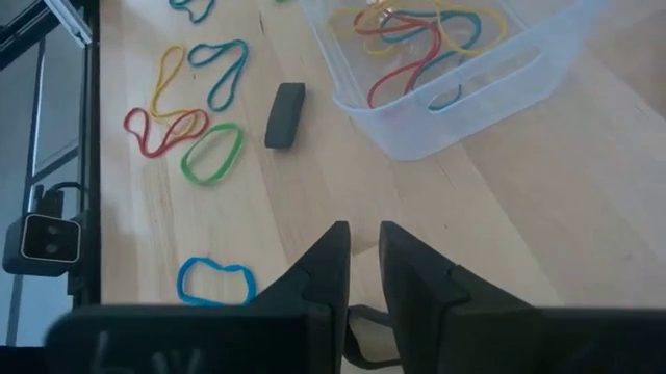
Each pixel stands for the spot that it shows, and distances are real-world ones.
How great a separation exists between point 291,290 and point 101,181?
1.239 ft

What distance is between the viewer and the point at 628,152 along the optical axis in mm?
180

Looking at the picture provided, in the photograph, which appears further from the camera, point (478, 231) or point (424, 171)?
point (424, 171)

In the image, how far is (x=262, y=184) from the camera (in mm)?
269

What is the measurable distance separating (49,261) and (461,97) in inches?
14.01

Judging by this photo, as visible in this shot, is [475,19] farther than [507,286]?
Yes

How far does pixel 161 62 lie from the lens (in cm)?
38.7

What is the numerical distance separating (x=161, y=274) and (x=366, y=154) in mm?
195

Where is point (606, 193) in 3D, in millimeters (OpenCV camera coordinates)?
(146, 4, 178)

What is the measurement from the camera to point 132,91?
0.392 m

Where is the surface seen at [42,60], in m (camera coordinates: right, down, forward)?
(-0.443, -0.193, 0.513)

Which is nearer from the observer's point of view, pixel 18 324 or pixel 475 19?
pixel 475 19

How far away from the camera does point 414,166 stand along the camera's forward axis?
225 millimetres

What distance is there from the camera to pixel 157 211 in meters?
0.306

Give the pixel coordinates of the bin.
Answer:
(447, 94)

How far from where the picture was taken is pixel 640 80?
0.189m

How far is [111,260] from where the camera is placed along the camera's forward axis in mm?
308

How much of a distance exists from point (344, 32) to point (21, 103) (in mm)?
507
